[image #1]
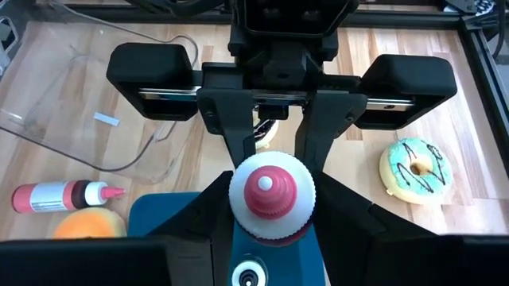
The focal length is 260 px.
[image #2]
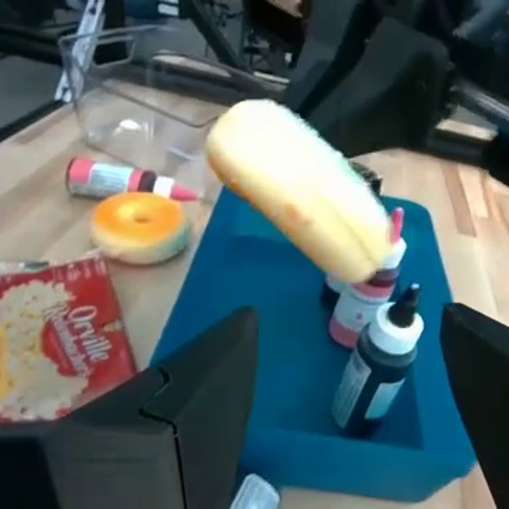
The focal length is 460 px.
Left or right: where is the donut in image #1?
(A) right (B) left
A
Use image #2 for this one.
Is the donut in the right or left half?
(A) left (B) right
A
